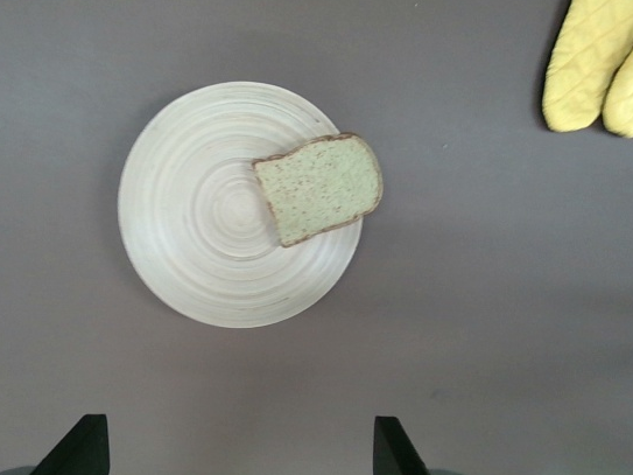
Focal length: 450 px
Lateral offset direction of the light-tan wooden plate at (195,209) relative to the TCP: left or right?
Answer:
Hmm, left.
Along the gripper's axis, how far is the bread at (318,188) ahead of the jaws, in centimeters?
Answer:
About 41.0 cm, forward only.
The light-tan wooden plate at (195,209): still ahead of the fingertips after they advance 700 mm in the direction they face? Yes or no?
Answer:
No
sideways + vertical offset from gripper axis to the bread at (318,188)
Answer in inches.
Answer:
The gripper should go 2.8 in right and 5.1 in up.
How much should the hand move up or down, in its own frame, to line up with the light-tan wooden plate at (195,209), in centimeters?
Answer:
Move the gripper 10.6 cm up.
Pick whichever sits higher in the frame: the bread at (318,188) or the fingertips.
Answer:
In the frame, the bread at (318,188) appears higher than the fingertips.
